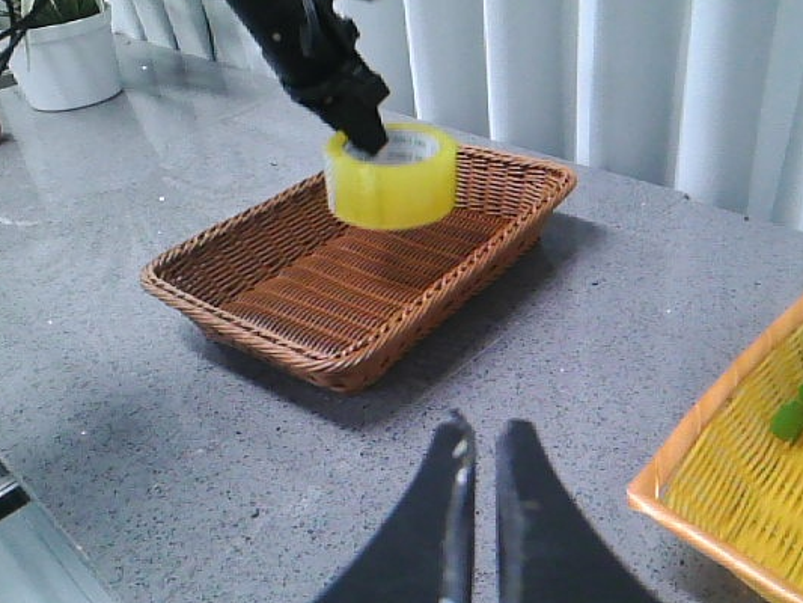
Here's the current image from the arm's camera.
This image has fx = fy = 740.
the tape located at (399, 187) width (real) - 10.9 cm.
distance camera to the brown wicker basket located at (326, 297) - 64.5 cm.
